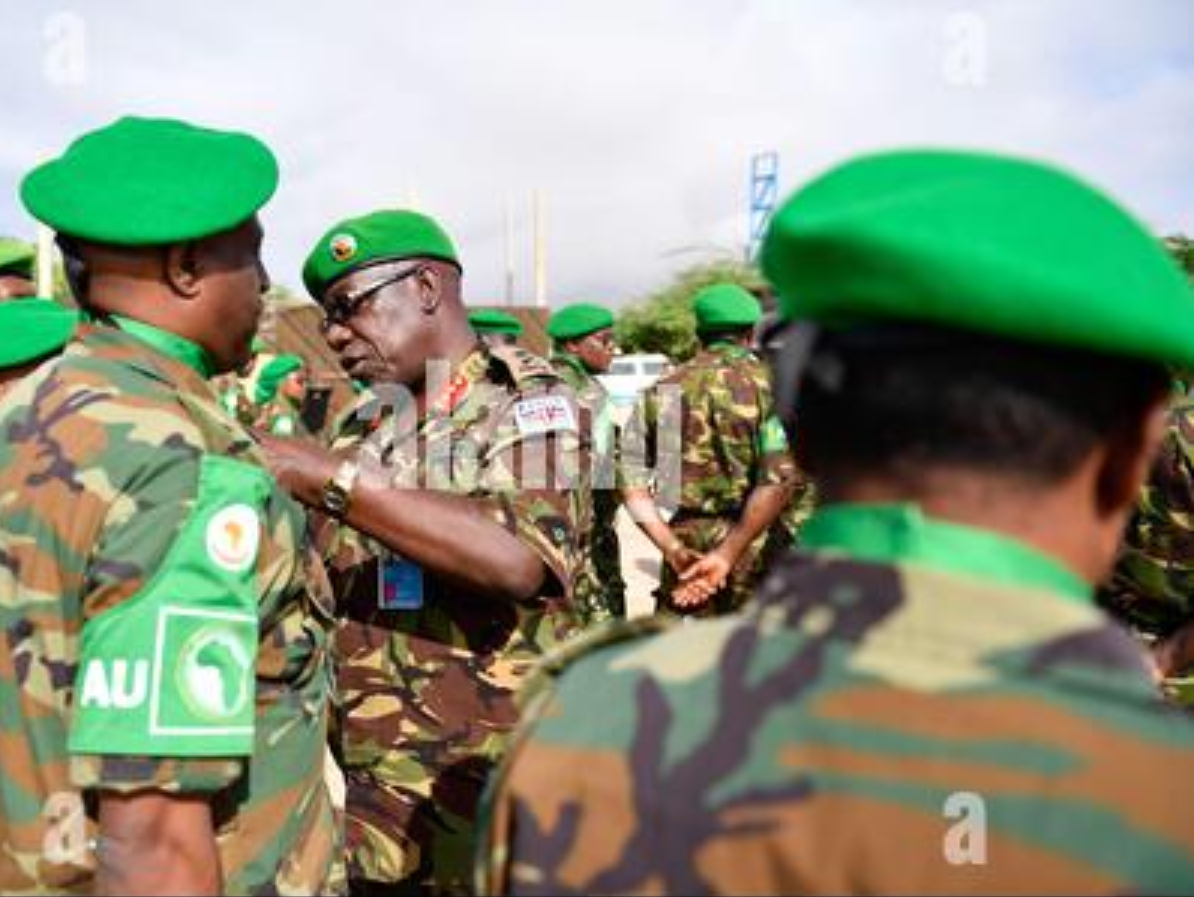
depth of the au armband located at (181, 637)
In centimetres, please. Round it.
Answer: about 161 centimetres
Figure out the length of the au armband located at (181, 637). In centimetres, please. Round it.
Answer: about 29 centimetres
The green beret located at (151, 184), length end to end, in centimetres? Round it.
Answer: about 26 centimetres
Now find how far the green beret located at (151, 184) is from the soldier in camouflage uniform located at (139, 562). In centimetres, please. Round it.
Answer: about 40 centimetres
